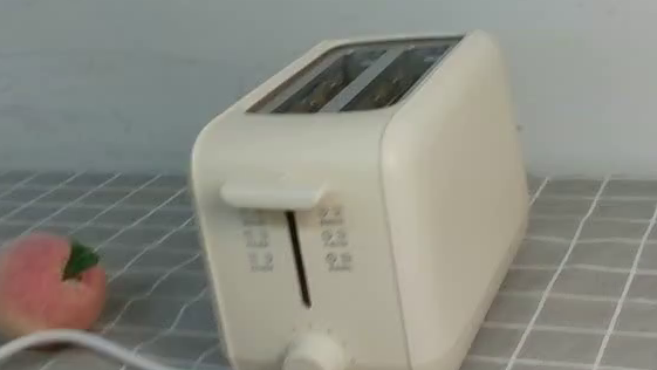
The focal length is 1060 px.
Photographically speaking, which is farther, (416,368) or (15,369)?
(15,369)

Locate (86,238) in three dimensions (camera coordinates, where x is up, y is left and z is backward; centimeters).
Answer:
(-4.6, 20.7, -93.1)

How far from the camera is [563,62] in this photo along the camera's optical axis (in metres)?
0.834

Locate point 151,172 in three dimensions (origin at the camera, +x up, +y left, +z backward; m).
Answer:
(0.012, 0.173, -1.062)

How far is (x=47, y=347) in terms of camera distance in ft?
2.415

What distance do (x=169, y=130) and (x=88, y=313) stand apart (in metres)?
0.348

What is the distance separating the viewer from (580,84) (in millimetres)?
836

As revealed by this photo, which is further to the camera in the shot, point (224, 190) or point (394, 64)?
point (394, 64)

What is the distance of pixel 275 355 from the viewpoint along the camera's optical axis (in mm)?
580

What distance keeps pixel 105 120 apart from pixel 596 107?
497 millimetres

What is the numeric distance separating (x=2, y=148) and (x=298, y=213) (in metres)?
0.705

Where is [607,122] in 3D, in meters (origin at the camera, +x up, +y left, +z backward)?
(0.050, -0.223, -0.838)

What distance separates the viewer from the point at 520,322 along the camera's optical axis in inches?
25.74

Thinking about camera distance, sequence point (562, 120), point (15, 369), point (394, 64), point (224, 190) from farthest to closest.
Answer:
point (562, 120), point (15, 369), point (394, 64), point (224, 190)

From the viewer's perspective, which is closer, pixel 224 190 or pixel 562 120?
pixel 224 190

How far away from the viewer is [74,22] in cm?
104.2

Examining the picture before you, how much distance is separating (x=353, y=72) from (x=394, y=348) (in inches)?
7.18

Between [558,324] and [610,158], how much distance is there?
249 mm

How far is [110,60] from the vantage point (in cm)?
104.4

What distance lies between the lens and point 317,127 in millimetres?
547

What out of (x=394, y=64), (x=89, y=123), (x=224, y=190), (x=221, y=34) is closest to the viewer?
(x=224, y=190)

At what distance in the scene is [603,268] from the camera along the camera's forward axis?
69.7cm

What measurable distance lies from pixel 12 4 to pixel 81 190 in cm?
19.4
